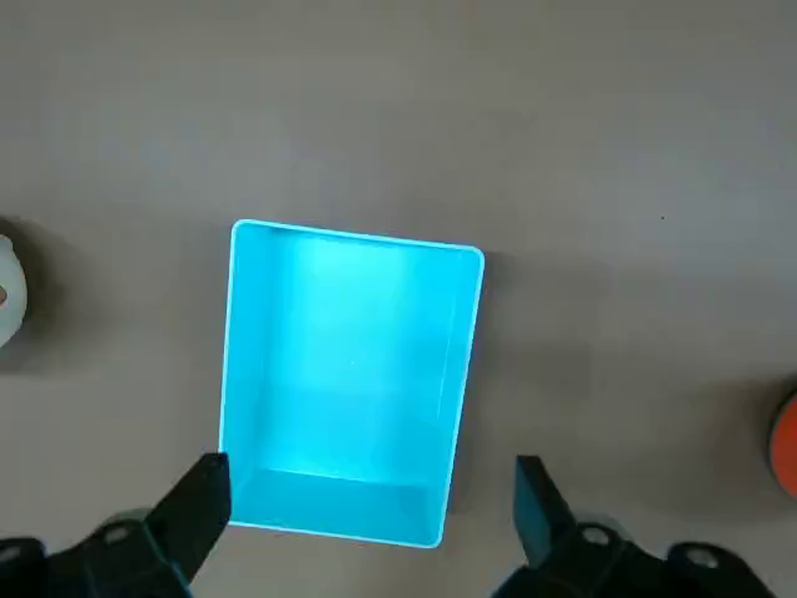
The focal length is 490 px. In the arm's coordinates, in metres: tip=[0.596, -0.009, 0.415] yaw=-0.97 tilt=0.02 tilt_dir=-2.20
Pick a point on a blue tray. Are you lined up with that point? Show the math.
Blue tray: pixel (346, 345)
Spot straight below the gripper: (397, 299)
Error right in the picture ≈ -0.060 m
Error up in the picture ≈ -0.054 m
Picture right, in the arm's axes = (cos(yaw), sin(yaw)) = (cos(-0.97), sin(-0.97)) = (0.565, -0.825)
Picture up, in the arm's axes = (-sin(yaw), cos(yaw)) = (0.825, 0.565)
Move = error right × picture right + error up × picture up = -0.060 × (0.565, -0.825) + (-0.054) × (0.825, 0.565) = (-0.078, 0.019) m
Goal = tip + move = (0.596, -0.009) + (-0.078, 0.019) = (0.518, 0.010) m
Distance to move = √((-0.078)² + 0.019²) = 0.080 m
Lined up (within 0.02 m)? 0.080 ≥ 0.02, so no
